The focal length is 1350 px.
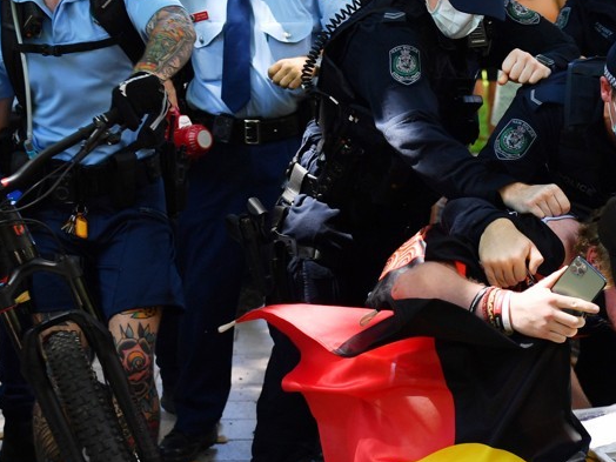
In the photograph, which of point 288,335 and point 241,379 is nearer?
point 288,335

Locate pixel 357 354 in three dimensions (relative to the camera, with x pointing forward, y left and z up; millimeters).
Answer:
(3418, -126, -312)

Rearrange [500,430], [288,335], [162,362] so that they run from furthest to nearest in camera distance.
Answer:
[162,362], [288,335], [500,430]

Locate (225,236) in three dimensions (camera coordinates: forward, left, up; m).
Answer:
(5.04, 0.31, -0.02)

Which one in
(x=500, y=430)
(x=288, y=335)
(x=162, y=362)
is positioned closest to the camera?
(x=500, y=430)

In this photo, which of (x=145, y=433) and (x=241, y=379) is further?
(x=241, y=379)

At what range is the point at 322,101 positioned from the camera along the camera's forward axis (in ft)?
13.3

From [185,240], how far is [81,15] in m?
1.25

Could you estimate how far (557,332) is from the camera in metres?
3.09

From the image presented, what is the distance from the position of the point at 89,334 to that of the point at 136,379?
0.31m

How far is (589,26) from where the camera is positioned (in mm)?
5021

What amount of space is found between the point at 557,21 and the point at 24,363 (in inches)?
96.6

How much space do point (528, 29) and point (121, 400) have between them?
168 centimetres

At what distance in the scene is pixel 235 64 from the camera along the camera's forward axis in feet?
16.5

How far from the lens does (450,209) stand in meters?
3.47

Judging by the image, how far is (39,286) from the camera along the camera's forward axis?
3.80 m

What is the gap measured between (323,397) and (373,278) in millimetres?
787

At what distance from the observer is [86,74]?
162 inches

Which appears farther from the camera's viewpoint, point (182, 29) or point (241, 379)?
point (241, 379)

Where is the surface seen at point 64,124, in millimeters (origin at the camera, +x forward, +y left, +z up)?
(4137, 733, 323)

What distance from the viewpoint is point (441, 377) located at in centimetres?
334

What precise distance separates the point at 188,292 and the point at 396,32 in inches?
65.4

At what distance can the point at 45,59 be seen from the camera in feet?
13.4
